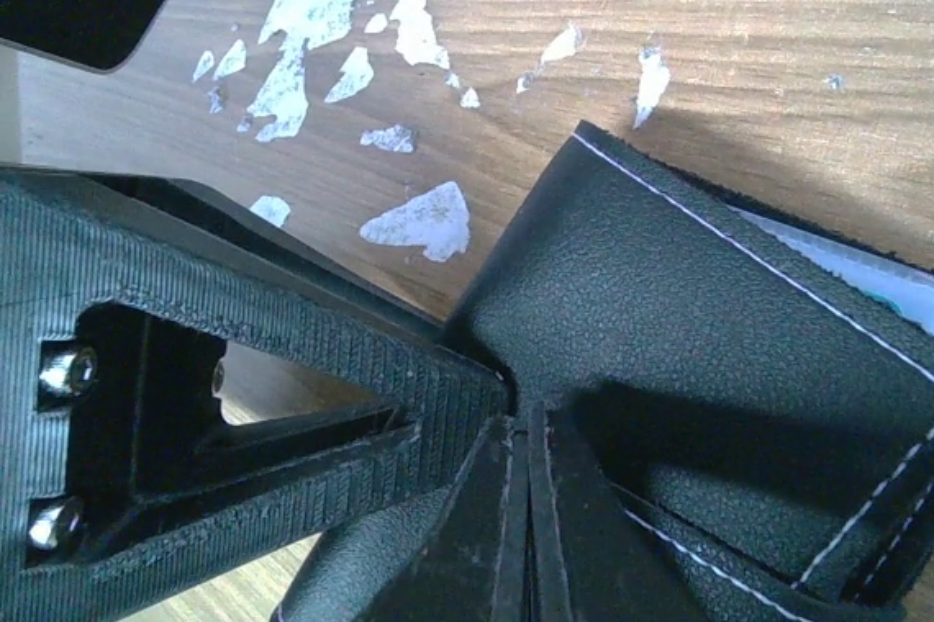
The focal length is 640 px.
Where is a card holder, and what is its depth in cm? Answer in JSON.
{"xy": [748, 393], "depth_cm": 8.4}
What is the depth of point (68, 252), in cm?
8.1
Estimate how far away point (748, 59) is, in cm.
11.4
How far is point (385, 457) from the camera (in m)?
0.098
